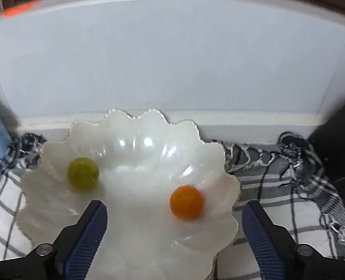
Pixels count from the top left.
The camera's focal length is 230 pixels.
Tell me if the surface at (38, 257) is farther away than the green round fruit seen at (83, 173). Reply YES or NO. NO
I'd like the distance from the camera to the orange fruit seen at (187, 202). 28.9 cm
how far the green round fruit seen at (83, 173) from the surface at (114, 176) 5.6 cm
